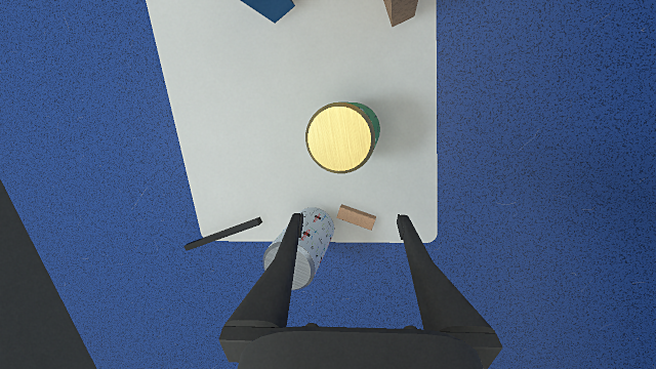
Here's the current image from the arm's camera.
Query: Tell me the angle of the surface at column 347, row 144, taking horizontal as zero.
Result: 0°
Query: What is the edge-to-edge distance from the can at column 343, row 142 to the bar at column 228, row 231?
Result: 7 in
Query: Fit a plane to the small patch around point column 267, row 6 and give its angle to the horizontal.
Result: 90°
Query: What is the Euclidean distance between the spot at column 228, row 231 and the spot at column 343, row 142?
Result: 11 in
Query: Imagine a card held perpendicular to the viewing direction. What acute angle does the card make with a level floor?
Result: 20°
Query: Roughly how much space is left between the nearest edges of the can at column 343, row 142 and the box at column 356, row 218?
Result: 3 in
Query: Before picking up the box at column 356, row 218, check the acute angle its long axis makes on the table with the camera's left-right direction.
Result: 16°
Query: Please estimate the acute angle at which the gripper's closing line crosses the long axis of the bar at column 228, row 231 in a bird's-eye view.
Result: 24°
